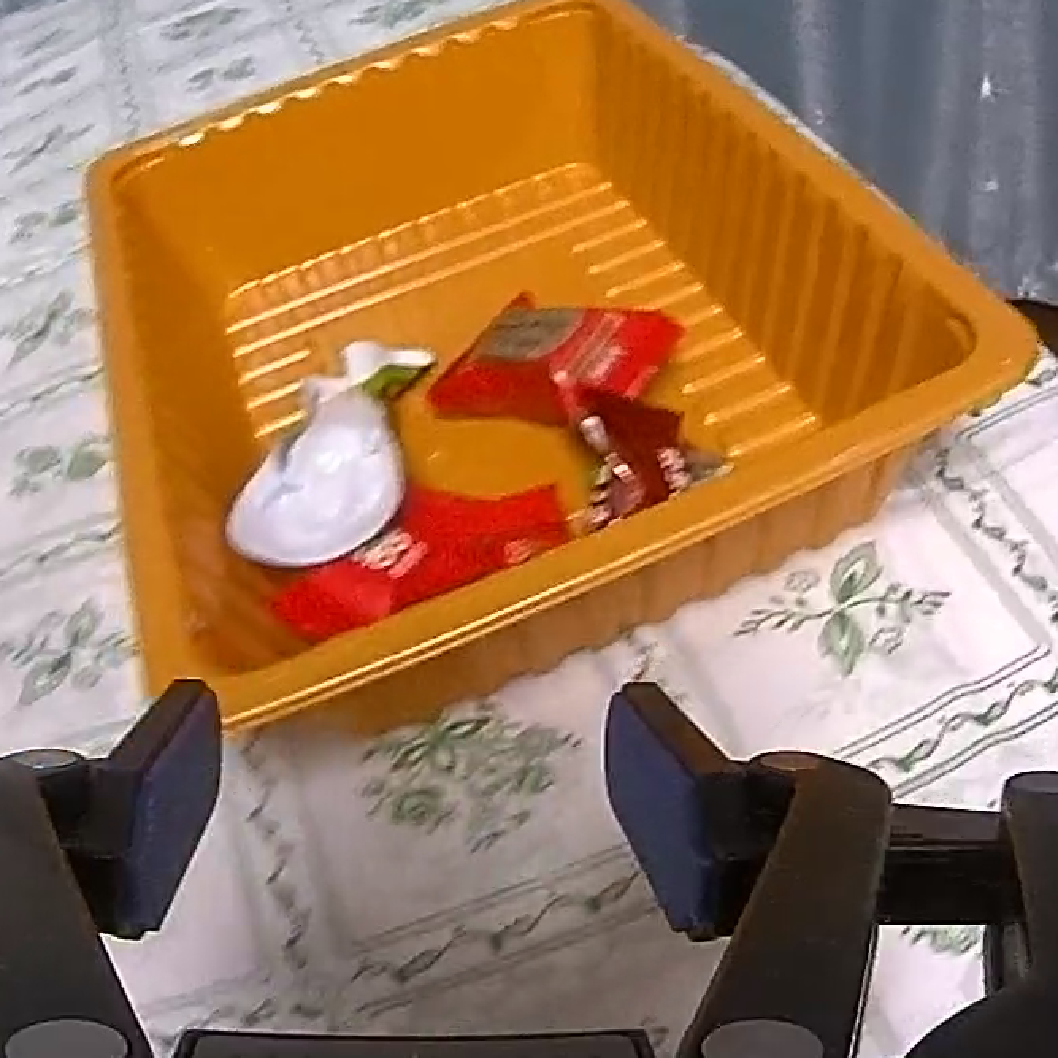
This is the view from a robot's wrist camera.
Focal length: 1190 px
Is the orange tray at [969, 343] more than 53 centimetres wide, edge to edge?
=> No
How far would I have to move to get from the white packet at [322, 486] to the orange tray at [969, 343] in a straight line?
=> Approx. 17.0 centimetres
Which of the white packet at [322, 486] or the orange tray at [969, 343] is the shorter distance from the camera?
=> The orange tray
